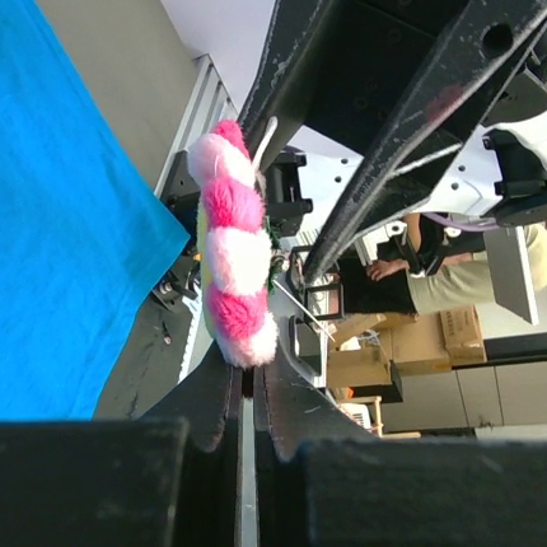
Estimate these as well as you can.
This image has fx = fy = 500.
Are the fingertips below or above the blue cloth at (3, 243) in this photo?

below

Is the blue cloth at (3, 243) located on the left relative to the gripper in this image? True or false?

true

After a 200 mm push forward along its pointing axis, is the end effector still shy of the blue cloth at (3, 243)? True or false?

false

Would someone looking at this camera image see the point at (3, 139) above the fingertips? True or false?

true

